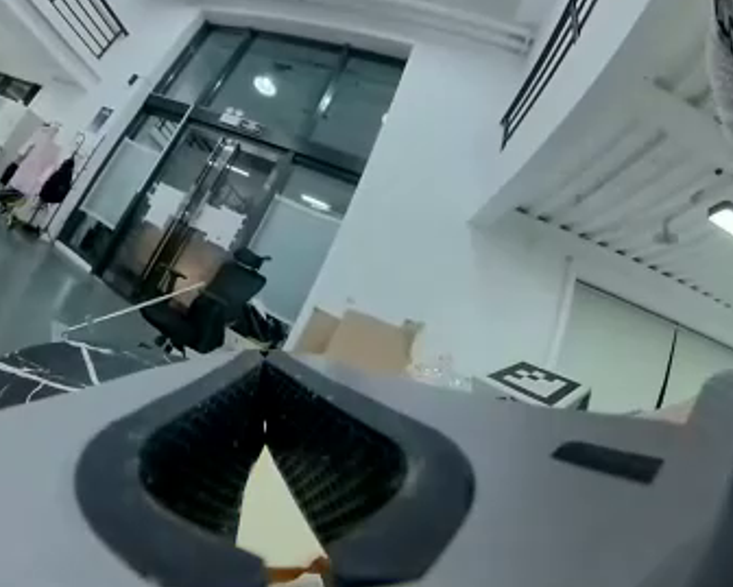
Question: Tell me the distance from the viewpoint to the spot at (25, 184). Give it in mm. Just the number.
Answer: 2350

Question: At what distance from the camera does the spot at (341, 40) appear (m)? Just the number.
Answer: 3.582

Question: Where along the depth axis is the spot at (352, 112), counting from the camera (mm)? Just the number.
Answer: 3681

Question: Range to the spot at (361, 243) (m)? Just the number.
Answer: 3.298

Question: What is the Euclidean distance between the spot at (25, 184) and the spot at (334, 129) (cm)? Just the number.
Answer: 393.0

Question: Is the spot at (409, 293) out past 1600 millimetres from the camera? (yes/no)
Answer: yes

